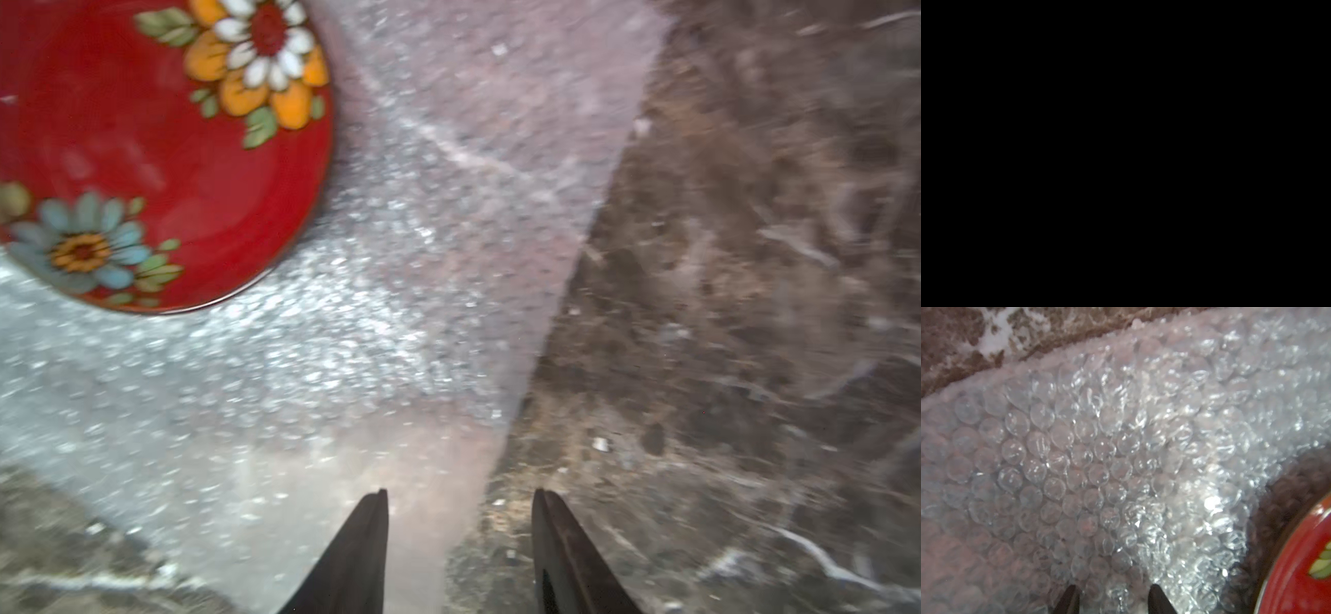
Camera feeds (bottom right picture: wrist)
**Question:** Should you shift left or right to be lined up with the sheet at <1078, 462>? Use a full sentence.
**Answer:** Relative to the gripper, the sheet at <1078, 462> is on the left.

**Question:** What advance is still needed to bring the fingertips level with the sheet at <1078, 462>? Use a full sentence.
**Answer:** In the pointing direction, the distance still to close between the jaws and the sheet at <1078, 462> is 2.7cm.

